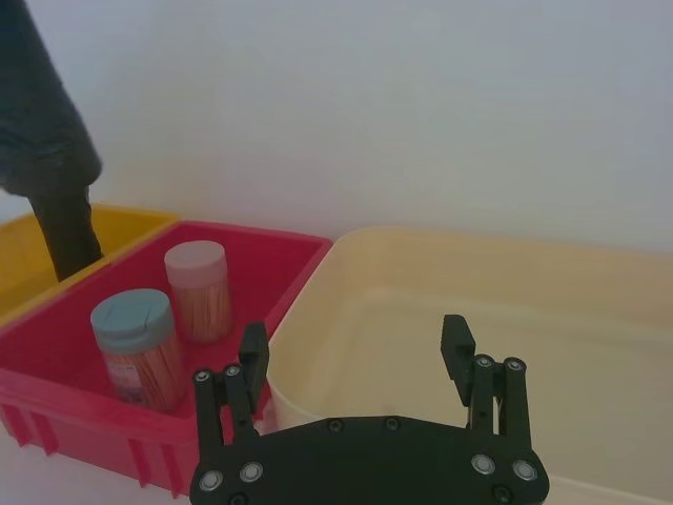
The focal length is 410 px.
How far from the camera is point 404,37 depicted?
0.33m

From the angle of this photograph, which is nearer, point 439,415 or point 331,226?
point 439,415

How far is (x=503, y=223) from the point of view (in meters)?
0.38

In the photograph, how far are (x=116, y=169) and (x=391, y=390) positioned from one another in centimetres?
41.1

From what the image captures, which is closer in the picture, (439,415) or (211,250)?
(439,415)

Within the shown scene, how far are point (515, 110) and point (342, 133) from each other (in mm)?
151

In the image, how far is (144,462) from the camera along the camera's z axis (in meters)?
0.24

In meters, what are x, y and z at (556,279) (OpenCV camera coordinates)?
(0.199, 0.025, 0.374)

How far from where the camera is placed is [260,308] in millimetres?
414

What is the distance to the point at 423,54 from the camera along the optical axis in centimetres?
33.2

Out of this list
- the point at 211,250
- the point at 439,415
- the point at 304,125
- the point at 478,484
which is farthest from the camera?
the point at 304,125

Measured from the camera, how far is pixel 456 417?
30.2 cm

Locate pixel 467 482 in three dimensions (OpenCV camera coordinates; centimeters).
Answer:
(3.1, 5.6, 10.0)

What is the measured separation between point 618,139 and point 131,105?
1.551 feet

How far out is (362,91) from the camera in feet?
1.19

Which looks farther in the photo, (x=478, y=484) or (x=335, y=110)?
(x=335, y=110)

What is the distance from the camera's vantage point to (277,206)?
453mm

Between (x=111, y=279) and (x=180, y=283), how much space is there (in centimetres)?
7.0

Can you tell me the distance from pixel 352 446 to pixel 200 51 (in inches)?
15.80

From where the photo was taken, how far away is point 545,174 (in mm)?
356

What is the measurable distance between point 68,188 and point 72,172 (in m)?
0.02

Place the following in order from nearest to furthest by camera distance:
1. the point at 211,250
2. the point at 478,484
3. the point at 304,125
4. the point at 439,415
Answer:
the point at 478,484, the point at 439,415, the point at 211,250, the point at 304,125

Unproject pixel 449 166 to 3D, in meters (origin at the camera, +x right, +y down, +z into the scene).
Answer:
(0.100, -0.077, 0.372)
